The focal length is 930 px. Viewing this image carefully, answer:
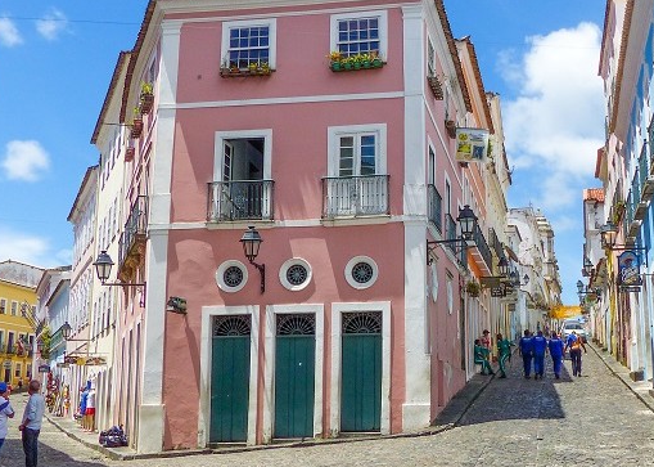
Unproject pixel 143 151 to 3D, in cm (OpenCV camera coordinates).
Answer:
(-476, -213, 2388)

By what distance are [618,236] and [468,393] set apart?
1152 cm

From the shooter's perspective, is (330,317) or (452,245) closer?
(330,317)

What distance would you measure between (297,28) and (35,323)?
2202 inches

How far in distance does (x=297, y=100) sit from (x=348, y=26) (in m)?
2.02

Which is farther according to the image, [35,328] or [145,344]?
[35,328]

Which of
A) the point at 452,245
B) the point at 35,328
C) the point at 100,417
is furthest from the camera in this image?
the point at 35,328

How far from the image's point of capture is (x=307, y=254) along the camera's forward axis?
19516mm

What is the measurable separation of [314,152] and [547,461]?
8880mm

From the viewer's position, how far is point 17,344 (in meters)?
75.9

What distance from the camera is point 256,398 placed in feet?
62.3

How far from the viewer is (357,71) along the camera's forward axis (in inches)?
793

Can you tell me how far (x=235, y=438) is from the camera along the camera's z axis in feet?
62.3

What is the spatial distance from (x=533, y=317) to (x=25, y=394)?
4028cm

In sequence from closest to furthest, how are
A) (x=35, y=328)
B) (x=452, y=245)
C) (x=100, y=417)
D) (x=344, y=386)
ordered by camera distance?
(x=344, y=386)
(x=452, y=245)
(x=100, y=417)
(x=35, y=328)

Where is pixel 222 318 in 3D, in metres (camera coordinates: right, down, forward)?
(-2.21, 1.80, 19.64)

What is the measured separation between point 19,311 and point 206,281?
63.8m

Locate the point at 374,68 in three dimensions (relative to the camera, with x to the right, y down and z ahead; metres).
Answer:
(1.03, -3.56, 20.04)

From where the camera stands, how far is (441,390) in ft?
68.1

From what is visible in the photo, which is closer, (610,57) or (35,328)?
(610,57)

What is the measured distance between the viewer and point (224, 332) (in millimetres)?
19600

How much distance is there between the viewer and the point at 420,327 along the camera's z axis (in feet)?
61.2

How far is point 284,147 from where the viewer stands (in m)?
20.2
